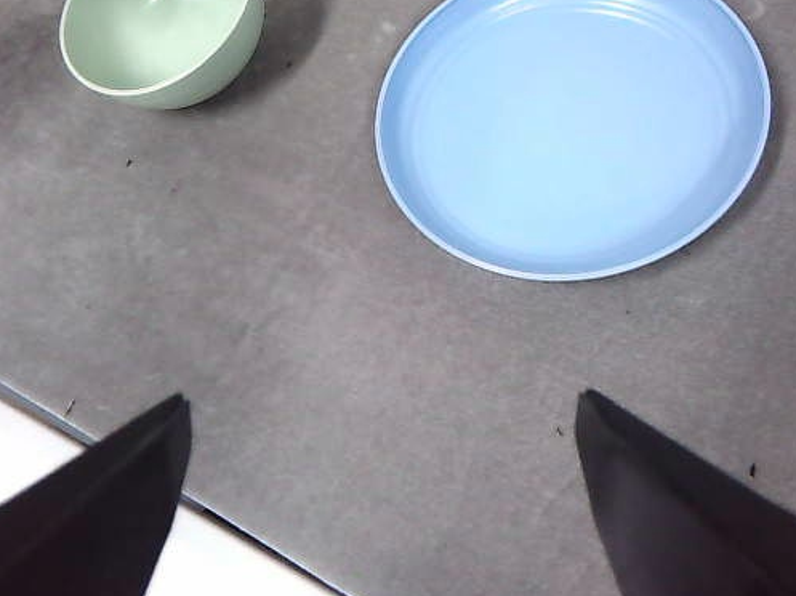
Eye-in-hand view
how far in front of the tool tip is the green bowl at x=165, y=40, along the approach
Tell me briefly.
41.5 cm along the approach axis.

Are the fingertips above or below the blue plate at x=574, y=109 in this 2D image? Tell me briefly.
In the 2D image, the fingertips are below the blue plate at x=574, y=109.

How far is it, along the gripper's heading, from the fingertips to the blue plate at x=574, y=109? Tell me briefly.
Looks like 29.6 cm.

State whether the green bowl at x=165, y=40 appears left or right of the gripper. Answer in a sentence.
The answer is left.

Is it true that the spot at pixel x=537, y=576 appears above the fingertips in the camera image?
No.

